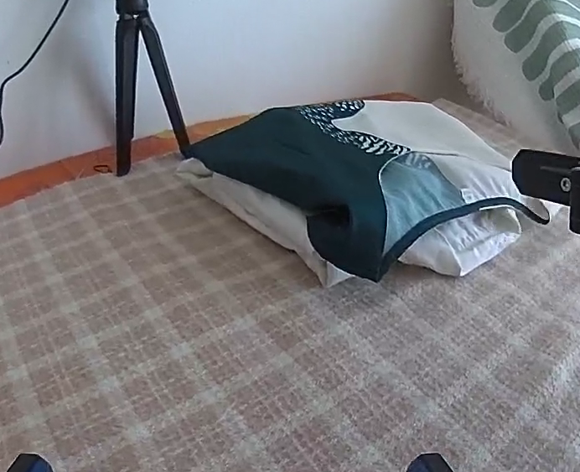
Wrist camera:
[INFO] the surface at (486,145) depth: 49.4 cm.
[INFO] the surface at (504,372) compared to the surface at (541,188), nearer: The surface at (541,188).
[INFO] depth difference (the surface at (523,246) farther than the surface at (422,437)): 17.6 cm.
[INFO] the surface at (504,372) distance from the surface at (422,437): 8.1 cm.
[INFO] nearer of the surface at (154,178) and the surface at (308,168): The surface at (308,168).
